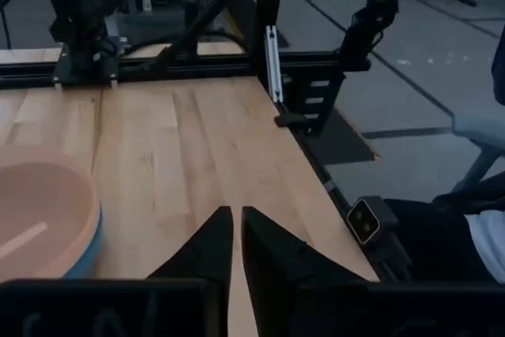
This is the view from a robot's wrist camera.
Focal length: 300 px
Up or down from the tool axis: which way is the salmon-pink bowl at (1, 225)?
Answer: Down
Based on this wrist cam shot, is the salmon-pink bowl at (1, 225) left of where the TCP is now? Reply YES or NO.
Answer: YES
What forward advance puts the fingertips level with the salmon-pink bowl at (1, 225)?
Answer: About 19.5 cm
